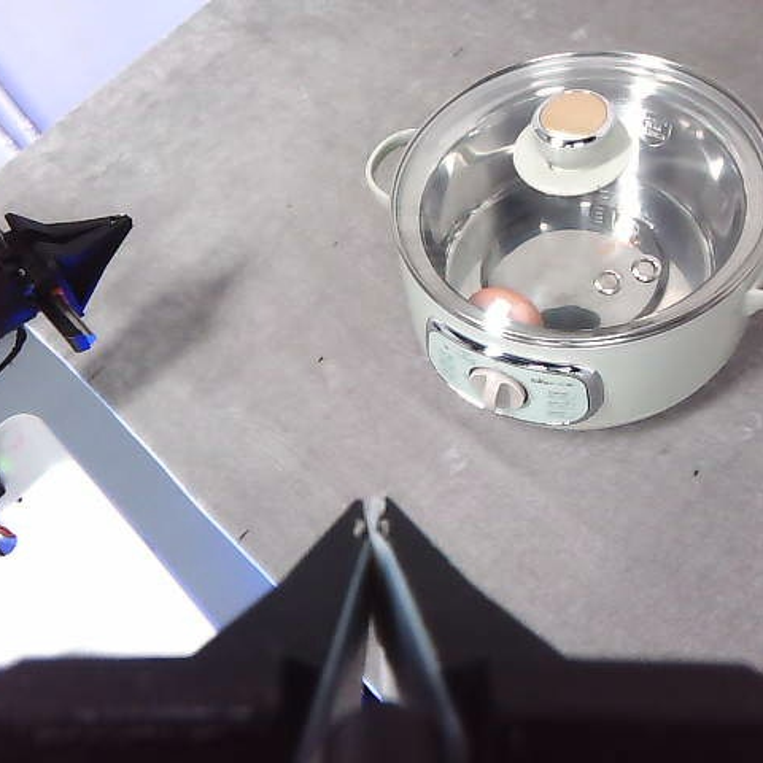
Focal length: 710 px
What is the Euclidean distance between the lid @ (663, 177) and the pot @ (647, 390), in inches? Looks like 6.6 in.
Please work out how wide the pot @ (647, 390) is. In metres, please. 0.249 m, roughly.
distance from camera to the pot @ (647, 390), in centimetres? Depth: 45.1 cm.
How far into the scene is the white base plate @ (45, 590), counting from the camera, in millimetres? Depth: 553 mm.
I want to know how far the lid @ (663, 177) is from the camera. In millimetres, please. 515 mm.
